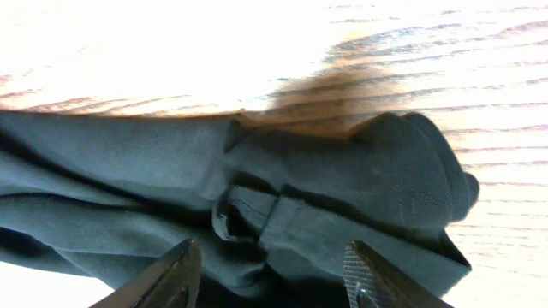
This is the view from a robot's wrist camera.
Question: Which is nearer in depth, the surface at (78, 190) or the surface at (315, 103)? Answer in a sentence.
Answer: Of the surface at (78, 190) and the surface at (315, 103), the one in front from the camera's view is the surface at (315, 103).

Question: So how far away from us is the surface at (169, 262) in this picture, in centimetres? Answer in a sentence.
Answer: The surface at (169, 262) appears at a camera distance of 7.4 cm.

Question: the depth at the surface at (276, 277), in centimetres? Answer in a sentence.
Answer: The camera is separated from the surface at (276, 277) by 17.9 cm.

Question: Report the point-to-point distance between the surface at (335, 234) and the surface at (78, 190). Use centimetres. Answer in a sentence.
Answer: The distance of the surface at (335, 234) from the surface at (78, 190) is about 15.6 cm.

